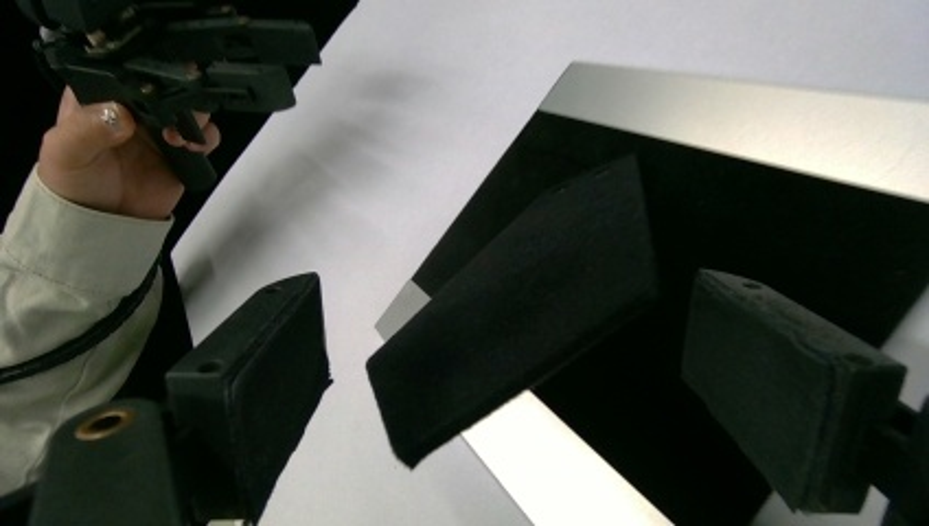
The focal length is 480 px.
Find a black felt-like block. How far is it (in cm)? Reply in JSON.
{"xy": [515, 305], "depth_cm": 9.6}
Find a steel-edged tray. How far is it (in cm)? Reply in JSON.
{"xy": [743, 121], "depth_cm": 16.0}
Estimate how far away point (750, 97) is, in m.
0.16
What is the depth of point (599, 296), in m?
0.08
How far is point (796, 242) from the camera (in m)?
0.13
